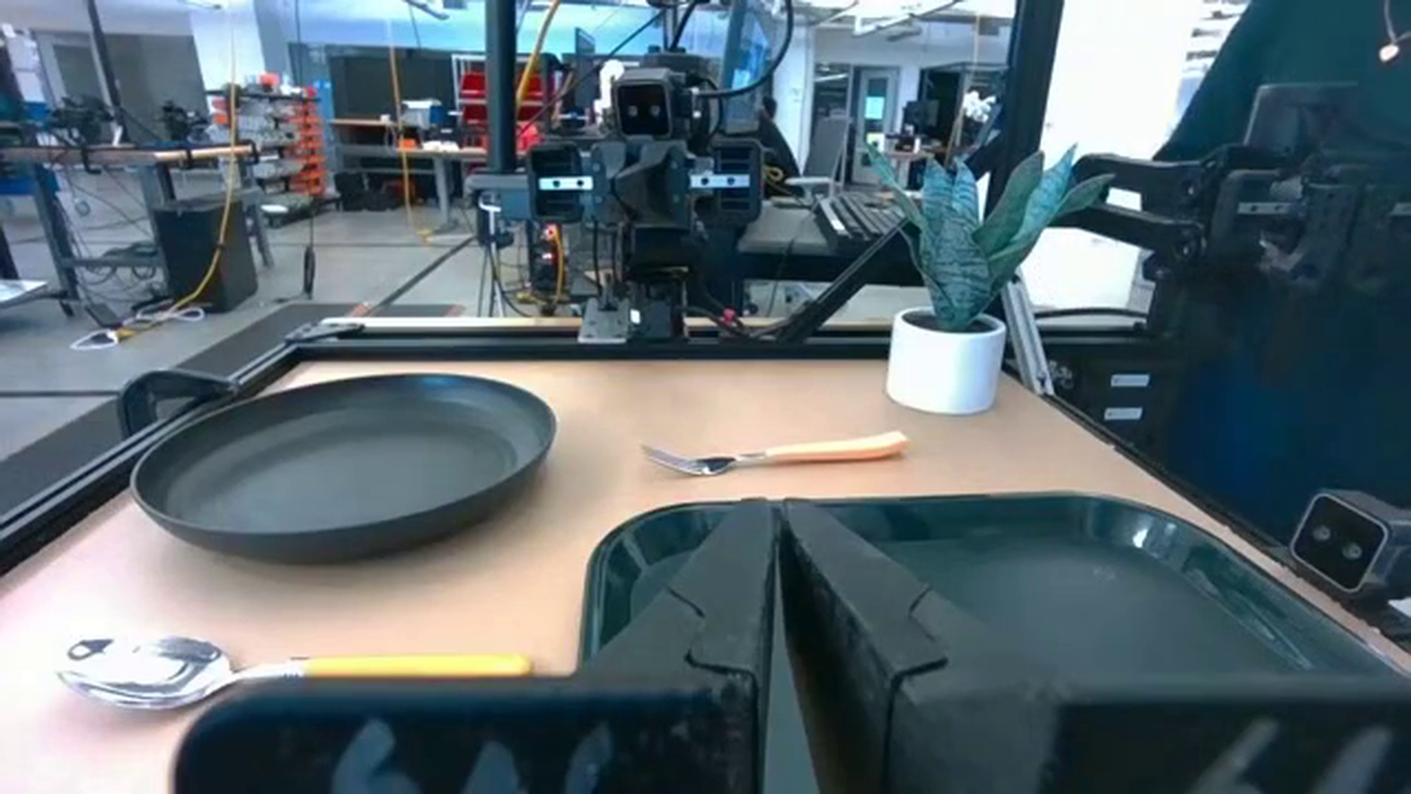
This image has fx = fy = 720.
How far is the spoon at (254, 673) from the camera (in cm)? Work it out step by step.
Physical size ~ 23.0 cm
Edge pixels: (58, 673), (525, 673)
Apparent size = 525 - 58 = 467 px
Distance = focal length * physical size / apparent size = 720 * 23.0 / 467 = 35.5 cm
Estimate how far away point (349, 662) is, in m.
0.383
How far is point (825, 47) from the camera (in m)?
3.570
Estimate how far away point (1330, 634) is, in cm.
37.2
